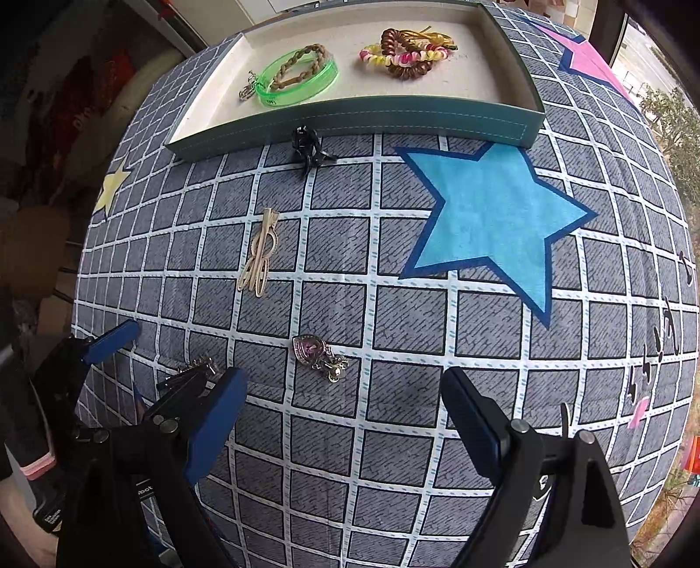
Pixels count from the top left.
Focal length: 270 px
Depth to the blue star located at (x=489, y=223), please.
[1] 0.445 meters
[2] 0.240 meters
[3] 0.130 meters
[3] 0.130 meters
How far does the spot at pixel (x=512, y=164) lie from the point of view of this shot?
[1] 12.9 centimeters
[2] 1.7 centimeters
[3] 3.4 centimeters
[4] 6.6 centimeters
[1] 12.9 centimeters
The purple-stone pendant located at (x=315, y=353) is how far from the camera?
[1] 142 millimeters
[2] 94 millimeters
[1] 142 millimeters
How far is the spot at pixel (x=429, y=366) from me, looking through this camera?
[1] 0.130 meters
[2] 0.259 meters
[1] 0.130 meters
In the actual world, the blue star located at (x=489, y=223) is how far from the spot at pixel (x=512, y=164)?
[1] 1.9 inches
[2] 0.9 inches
[1] 1.9 inches
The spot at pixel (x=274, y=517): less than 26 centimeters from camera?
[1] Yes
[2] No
[1] Yes
